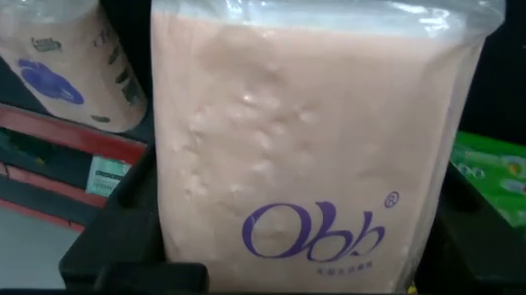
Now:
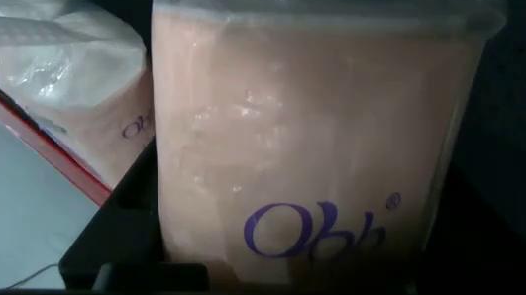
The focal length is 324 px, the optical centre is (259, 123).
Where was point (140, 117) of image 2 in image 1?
[102, 31]
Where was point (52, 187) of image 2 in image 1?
[23, 235]
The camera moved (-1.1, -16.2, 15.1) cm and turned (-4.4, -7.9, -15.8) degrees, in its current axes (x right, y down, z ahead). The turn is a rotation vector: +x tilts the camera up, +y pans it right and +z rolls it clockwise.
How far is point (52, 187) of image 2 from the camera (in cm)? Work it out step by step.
Same point in image 1: (23, 235)
Lens distortion: small
With the camera's turn undone = (23, 235) rotated by (4.4, 7.9, 15.8) degrees = (72, 144)
Parallax in y = 144 - 187 = -43 px
Pixels from centre = 144 - 123 = 21 px
Depth = (focal length * move down - pixels from centre * move ahead) / parallax = (324 * (-16.2) - 21 * 15.1) / (-43) = (-5248.8 - 317.1) / (-43) = -5565.9 / (-43) = 129.4 cm
